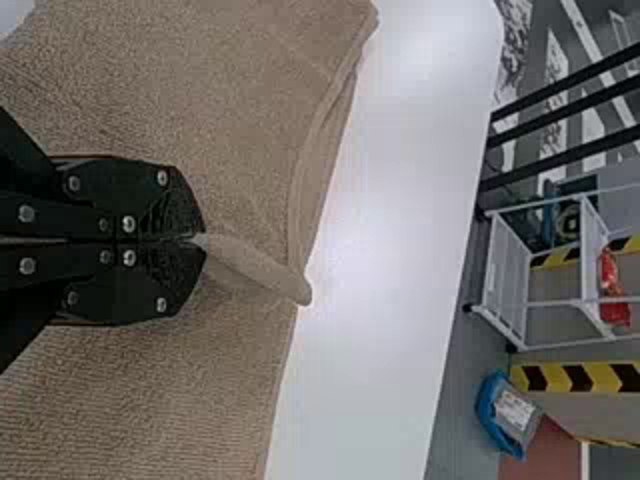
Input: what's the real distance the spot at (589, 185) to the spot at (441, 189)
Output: 238.2 cm
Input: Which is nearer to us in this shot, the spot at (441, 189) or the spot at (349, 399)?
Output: the spot at (349, 399)
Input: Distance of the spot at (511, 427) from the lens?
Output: 173.0 cm
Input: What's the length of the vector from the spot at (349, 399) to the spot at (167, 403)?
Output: 12.6 cm
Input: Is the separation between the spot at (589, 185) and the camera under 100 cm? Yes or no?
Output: no
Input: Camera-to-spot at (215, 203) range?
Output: 26.4 cm
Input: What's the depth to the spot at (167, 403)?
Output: 22.8 cm
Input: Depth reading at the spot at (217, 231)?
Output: 26.1 cm
